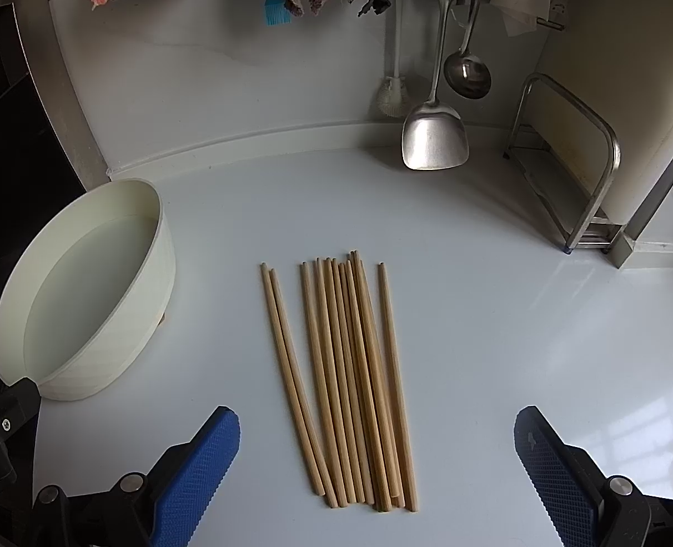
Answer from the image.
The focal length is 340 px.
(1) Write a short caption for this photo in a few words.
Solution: Wooden chopsticks on a white countertop
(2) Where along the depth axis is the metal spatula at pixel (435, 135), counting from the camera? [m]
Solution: 0.412 meters
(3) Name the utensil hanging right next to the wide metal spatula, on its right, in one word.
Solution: Ladle
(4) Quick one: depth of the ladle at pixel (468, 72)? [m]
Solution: 0.358 meters
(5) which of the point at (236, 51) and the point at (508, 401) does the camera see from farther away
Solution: The point at (236, 51)
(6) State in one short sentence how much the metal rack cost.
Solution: The photo can't tell me what the metal rack cost.
